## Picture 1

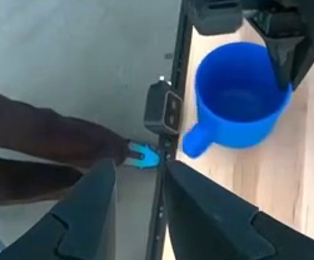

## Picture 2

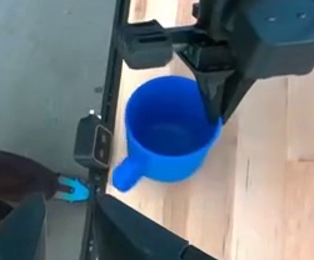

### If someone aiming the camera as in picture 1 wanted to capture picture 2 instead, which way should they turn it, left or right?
right

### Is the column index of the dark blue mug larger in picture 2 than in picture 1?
no

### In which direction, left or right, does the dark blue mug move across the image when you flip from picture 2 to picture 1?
right

